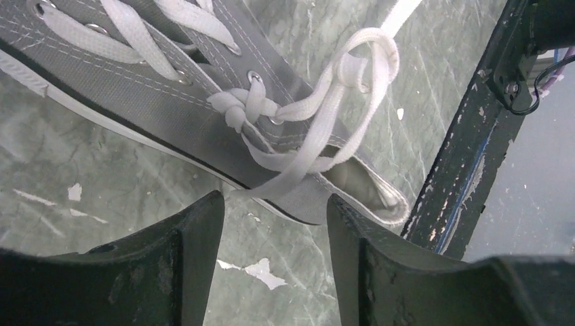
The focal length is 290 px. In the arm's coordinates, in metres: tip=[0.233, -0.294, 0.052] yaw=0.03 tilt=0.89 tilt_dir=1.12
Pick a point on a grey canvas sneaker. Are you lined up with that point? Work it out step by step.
Grey canvas sneaker: pixel (166, 68)
Going straight down, the gripper lands at: (240, 183)
Error right in the picture ≈ -0.050 m
Error up in the picture ≈ 0.058 m
Picture right, in the arm's axes = (cos(yaw), sin(yaw)) = (cos(0.03), sin(0.03)) = (1.000, 0.030)
Picture up, in the arm's axes = (-sin(yaw), cos(yaw)) = (-0.030, 1.000)
Move = error right × picture right + error up × picture up = -0.050 × (1.000, 0.030) + 0.058 × (-0.030, 1.000) = (-0.052, 0.057) m
Goal = tip + move = (0.233, -0.294) + (-0.052, 0.057) = (0.181, -0.237) m
Distance to move = √((-0.052)² + 0.057²) = 0.077 m
Lined up (within 0.02 m)? 0.077 ≥ 0.02, so no
